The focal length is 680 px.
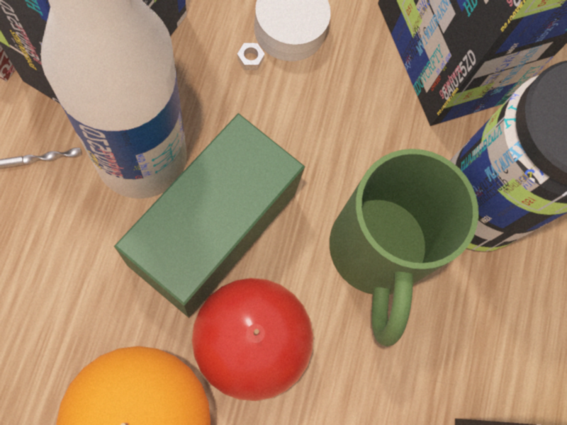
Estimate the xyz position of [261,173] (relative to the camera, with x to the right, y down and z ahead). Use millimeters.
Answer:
(-13, -22, 388)

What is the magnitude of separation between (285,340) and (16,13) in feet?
0.71

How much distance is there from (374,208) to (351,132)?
0.186ft

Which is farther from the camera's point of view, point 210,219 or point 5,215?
point 5,215

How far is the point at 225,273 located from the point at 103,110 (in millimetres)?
150

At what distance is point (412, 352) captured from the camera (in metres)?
0.43

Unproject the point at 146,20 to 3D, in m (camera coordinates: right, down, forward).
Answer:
(-0.059, -0.082, 0.291)

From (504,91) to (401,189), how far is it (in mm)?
104

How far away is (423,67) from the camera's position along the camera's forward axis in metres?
0.45

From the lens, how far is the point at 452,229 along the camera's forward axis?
1.280ft

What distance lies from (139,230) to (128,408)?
95 mm

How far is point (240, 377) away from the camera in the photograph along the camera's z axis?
360mm

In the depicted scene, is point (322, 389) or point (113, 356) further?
point (322, 389)

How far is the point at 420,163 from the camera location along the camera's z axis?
14.84 inches

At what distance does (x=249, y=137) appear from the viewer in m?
0.39

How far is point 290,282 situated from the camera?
43.3cm

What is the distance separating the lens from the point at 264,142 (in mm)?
393

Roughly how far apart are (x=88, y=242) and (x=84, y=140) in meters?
0.09

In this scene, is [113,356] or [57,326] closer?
[113,356]

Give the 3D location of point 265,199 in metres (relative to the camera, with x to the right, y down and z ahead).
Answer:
(-0.010, -0.007, 0.384)

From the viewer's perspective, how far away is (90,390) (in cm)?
34.0
